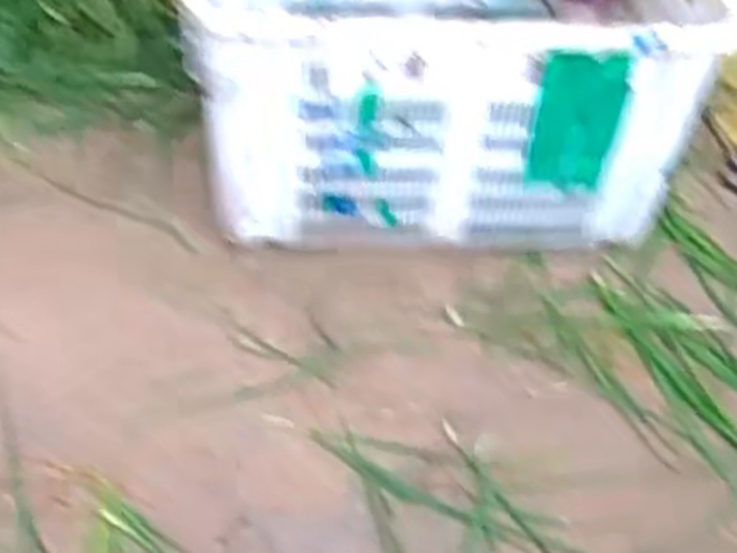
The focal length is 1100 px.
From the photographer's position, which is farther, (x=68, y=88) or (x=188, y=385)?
(x=68, y=88)

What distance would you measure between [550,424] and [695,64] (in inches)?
19.62

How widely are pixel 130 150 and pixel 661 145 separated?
80.3 centimetres

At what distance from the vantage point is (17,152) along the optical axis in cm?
169.3

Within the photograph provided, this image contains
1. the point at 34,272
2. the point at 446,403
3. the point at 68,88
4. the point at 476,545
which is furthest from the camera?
the point at 68,88

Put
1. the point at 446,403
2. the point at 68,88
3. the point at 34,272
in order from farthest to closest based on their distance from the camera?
the point at 68,88 > the point at 34,272 > the point at 446,403

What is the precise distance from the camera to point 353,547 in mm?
1156

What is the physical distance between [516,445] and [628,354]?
276mm

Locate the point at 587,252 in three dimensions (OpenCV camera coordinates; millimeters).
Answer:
(331, -37, 1648)

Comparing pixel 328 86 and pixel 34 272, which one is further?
pixel 34 272

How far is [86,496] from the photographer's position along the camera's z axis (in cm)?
117.0

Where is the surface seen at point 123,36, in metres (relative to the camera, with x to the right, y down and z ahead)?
(-0.423, -0.415, 1.918)

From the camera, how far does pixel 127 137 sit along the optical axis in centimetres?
174.4

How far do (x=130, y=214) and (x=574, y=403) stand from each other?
69.9 centimetres

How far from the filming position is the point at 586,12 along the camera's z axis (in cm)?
176.5

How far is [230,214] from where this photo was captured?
149.7 cm

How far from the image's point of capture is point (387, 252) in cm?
154.4

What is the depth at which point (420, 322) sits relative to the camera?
143.1cm

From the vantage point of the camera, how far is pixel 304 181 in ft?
4.710

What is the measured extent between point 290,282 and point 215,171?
18.1 centimetres

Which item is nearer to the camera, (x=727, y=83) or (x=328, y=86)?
(x=328, y=86)

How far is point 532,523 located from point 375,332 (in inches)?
13.22

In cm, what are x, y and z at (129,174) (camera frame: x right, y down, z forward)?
(-36.3, -15.5, 167.6)
